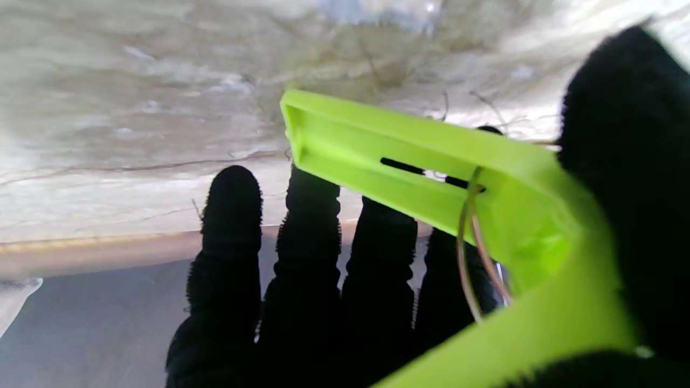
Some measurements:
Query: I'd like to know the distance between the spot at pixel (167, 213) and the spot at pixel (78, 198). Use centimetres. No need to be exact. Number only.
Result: 8
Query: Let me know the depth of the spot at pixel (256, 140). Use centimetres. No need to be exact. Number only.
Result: 12
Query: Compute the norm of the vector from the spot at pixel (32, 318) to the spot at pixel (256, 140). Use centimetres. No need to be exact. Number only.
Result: 37
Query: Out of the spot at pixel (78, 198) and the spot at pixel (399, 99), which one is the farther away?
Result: spot at pixel (78, 198)
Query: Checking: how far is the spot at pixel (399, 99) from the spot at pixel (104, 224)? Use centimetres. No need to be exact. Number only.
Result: 31
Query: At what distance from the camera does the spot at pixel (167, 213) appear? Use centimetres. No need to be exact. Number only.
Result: 25
